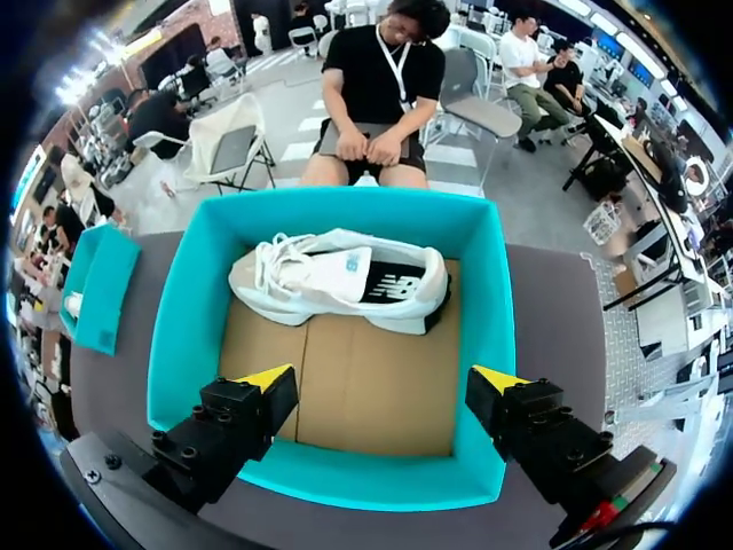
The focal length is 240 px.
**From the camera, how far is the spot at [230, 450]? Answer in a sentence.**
The spot at [230, 450] sits 1.9 in from the camera.

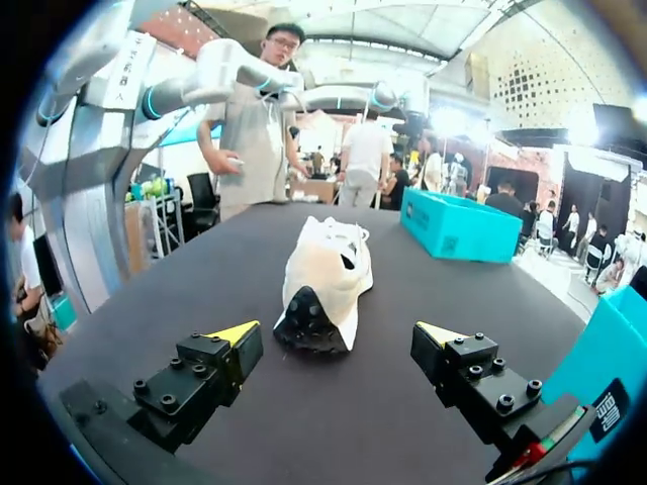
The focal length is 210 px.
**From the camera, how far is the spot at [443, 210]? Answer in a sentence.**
The spot at [443, 210] sits 18.2 in from the camera.

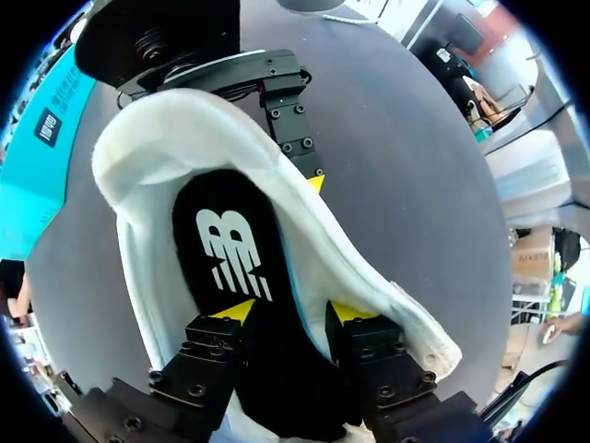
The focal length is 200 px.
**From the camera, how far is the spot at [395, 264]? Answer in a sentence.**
The spot at [395, 264] sits 6.0 in from the camera.

